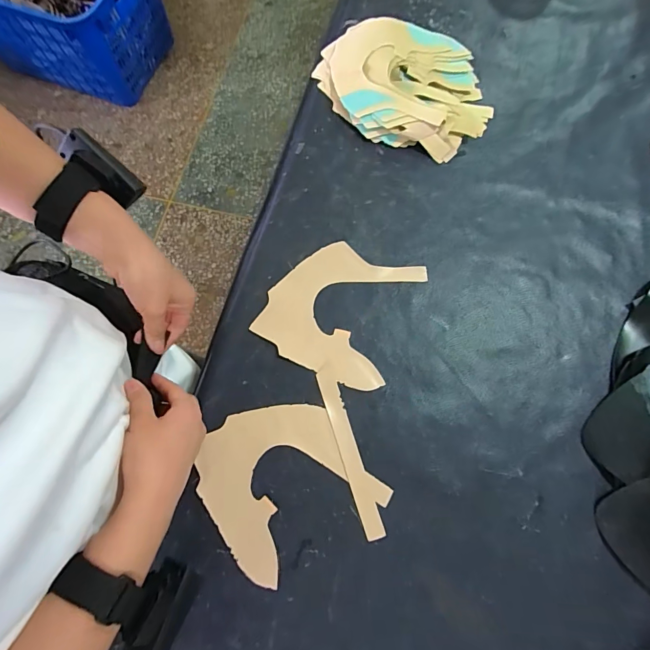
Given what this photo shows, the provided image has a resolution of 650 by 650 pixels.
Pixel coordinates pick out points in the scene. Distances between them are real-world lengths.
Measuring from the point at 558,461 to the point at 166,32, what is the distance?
6.308 ft

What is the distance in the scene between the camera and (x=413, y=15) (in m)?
0.565

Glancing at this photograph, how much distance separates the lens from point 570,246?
1.548ft

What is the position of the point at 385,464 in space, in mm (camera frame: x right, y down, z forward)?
(64, 148, 405)

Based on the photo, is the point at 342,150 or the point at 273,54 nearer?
the point at 342,150

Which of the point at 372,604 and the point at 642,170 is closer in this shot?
the point at 372,604

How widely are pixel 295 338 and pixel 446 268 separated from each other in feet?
0.655

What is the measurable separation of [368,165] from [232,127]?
1164 mm

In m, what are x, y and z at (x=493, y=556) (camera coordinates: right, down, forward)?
(0.168, 0.231, 0.382)

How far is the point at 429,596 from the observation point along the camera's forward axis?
1.223ft

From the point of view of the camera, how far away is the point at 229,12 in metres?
1.608

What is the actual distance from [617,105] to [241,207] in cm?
108.7

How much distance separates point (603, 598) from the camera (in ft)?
1.223

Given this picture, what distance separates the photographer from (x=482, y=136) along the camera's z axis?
1.664 ft

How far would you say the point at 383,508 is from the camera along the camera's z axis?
1.291ft

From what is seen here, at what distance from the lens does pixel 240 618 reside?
1.200ft

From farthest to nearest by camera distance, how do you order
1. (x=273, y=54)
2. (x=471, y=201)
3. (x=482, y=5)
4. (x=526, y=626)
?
(x=273, y=54) > (x=482, y=5) > (x=471, y=201) > (x=526, y=626)

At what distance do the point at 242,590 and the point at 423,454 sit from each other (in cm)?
22.4

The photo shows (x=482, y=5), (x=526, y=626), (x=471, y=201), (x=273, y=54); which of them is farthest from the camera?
(x=273, y=54)

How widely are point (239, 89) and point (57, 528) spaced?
165.3 centimetres

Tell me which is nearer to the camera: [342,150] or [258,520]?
[258,520]

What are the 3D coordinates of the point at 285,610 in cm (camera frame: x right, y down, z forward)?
(-3.8, 27.5, 36.9)

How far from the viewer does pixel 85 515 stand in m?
0.252
